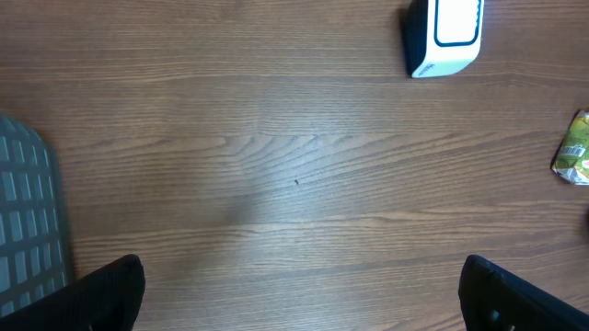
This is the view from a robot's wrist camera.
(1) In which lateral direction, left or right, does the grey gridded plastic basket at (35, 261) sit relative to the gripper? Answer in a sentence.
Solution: To center on the grey gridded plastic basket, the arm must translate left.
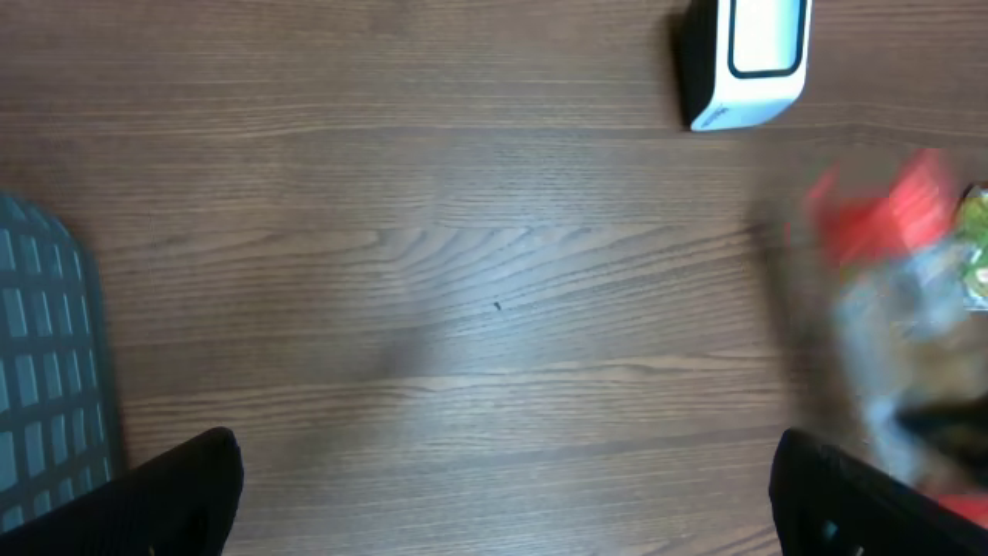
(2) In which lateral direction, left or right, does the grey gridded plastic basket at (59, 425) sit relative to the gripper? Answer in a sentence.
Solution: To center on the grey gridded plastic basket, the arm must translate left.
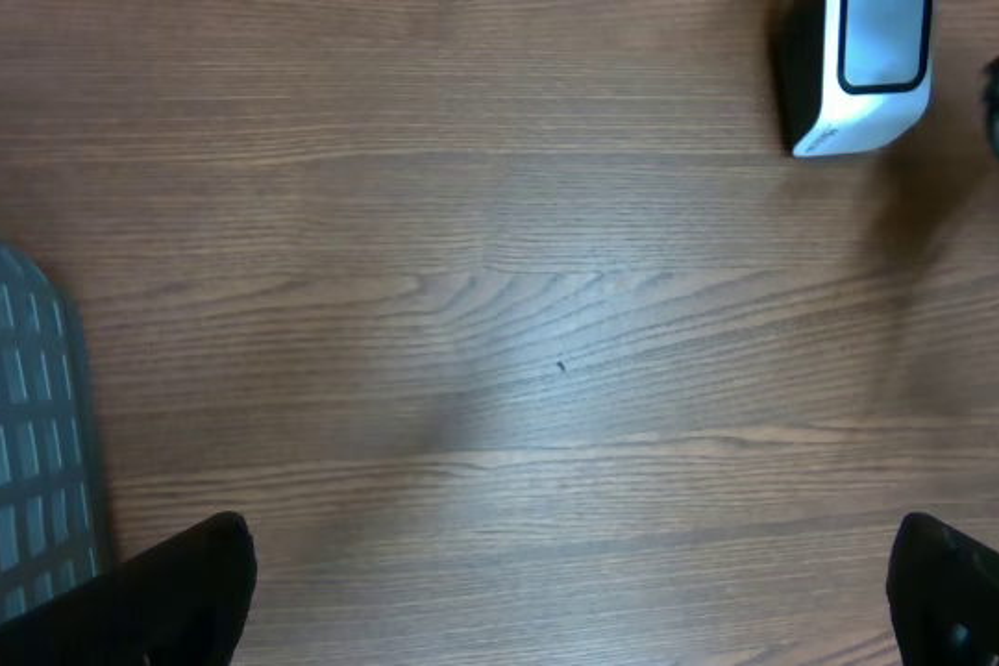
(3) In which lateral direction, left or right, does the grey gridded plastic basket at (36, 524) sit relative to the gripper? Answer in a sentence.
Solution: To center on the grey gridded plastic basket, the arm must translate left.
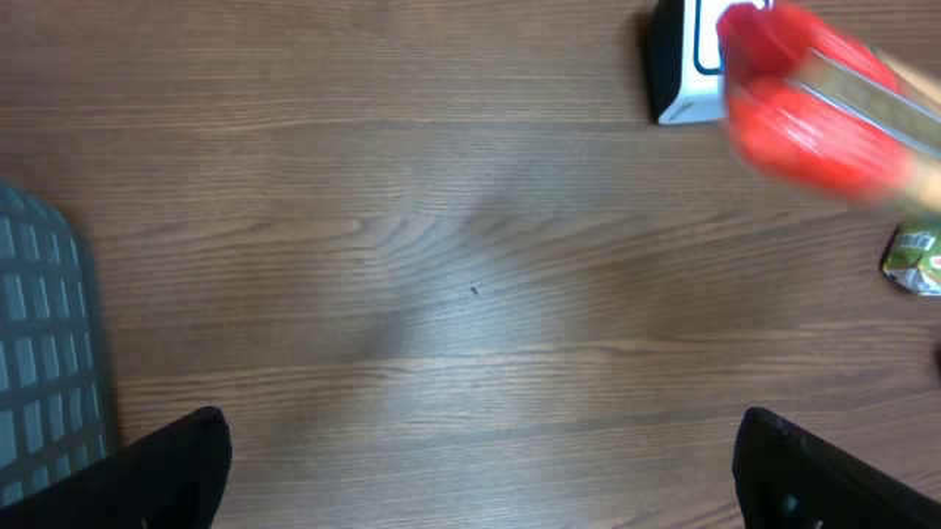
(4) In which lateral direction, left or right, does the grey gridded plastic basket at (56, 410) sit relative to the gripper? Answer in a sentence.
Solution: To center on the grey gridded plastic basket, the arm must translate left.
